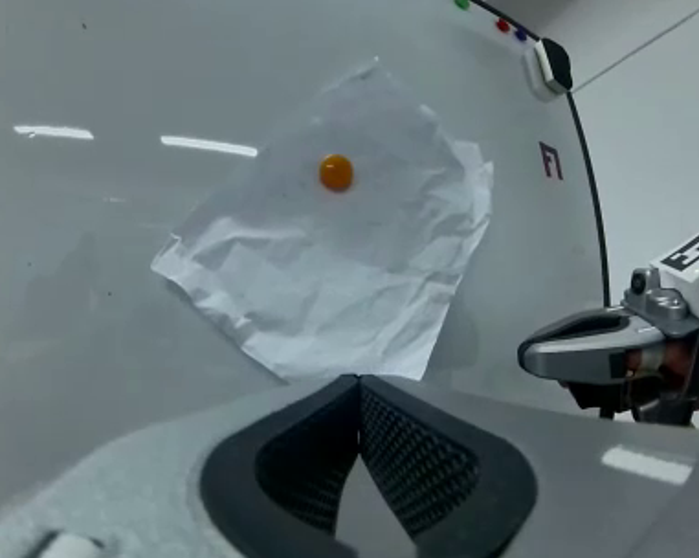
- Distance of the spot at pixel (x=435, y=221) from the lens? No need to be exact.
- About 0.25 m
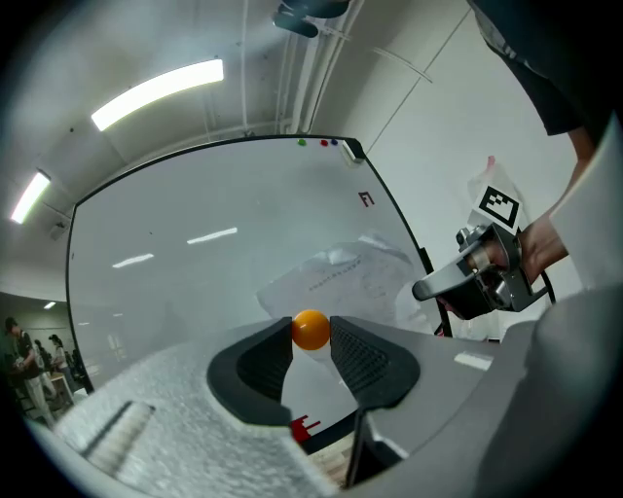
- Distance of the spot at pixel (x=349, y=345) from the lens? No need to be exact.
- About 0.08 m
